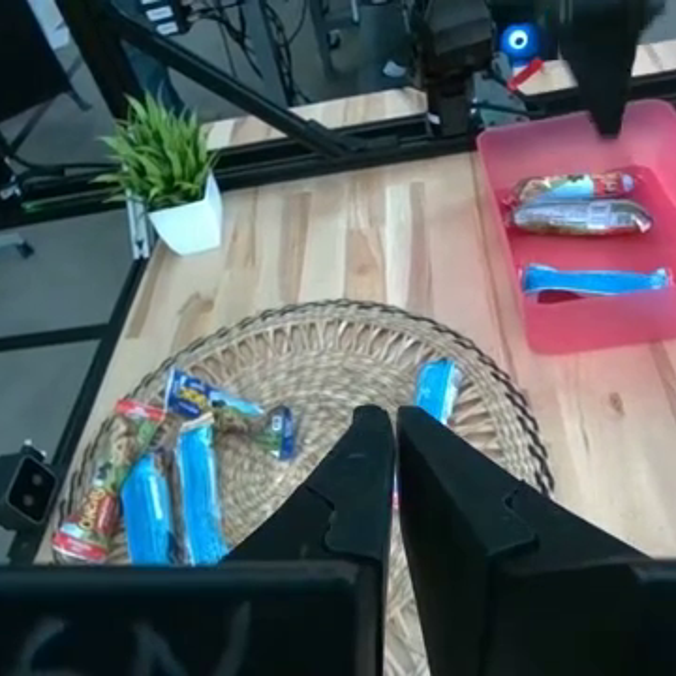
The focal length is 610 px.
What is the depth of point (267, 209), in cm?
71.5
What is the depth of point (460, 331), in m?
0.528
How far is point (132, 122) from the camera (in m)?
0.605
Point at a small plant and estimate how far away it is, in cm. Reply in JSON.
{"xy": [164, 156], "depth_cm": 59.9}
